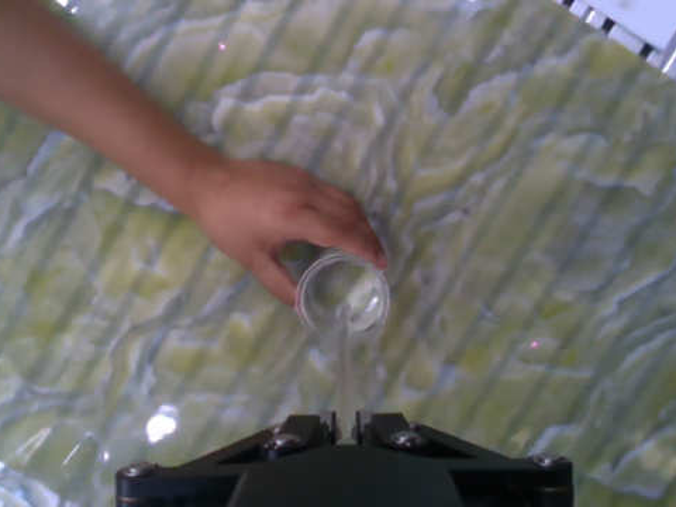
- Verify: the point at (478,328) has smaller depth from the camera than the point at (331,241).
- nope
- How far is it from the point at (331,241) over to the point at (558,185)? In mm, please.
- 214 millimetres
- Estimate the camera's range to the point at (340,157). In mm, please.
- 550 millimetres
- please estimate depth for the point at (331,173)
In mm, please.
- 552 millimetres
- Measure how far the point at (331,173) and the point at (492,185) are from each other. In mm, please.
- 141 millimetres
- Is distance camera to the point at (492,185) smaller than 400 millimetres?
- nope
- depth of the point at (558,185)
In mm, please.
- 551 millimetres
